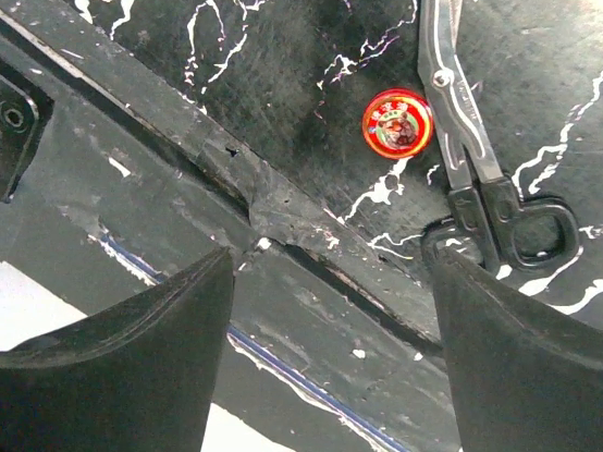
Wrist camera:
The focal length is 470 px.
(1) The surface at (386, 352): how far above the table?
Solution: 0 mm
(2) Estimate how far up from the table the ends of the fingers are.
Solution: 55 mm
